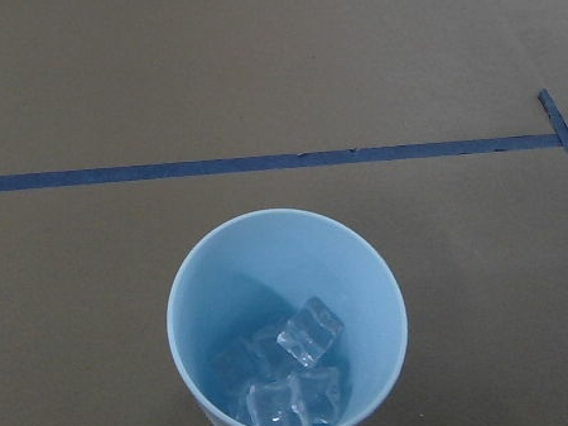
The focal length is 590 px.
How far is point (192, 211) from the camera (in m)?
0.304
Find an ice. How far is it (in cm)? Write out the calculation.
Position in the image: (314, 329)
Edge pixels: (290, 354), (330, 310)
Size in the image = sqrt((330 - 290)^2 + (354 - 310)^2) = 59 px
True size ≈ 2.3 cm
Distance from the camera = focal length * true size / size in the image = 590 * 2.3 / 59 = 23.0 cm
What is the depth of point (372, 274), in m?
0.213
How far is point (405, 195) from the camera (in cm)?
32.2
